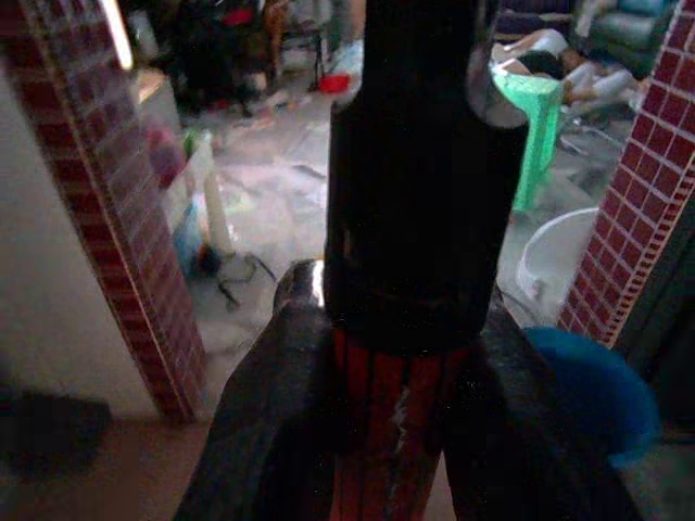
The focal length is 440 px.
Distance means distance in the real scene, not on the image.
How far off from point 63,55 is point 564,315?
41.35 inches

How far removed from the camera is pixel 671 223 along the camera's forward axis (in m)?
0.707

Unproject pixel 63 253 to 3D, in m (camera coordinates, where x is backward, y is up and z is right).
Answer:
(-0.667, 0.011, -0.433)

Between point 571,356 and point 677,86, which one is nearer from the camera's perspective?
point 677,86

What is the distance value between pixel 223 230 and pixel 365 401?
136.7 centimetres

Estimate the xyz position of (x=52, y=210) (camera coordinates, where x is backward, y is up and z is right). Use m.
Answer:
(-0.618, 0.071, -0.416)

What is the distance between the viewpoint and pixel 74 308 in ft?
2.453

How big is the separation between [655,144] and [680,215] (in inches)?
4.89

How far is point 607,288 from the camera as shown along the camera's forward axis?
86.9 cm

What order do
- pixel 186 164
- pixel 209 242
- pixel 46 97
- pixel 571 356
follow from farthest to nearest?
pixel 209 242 → pixel 186 164 → pixel 571 356 → pixel 46 97

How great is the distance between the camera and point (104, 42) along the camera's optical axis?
63.2 cm

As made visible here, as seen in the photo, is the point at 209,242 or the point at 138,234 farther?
the point at 209,242

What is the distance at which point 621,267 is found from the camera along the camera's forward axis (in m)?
0.825

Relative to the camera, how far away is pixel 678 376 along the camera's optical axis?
34.07 inches

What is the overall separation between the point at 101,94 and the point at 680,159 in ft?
2.811

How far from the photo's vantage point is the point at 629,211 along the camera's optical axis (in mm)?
795

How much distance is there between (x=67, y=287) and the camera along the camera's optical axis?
0.713 m

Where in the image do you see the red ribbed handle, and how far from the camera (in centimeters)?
[396, 434], 6.9 centimeters
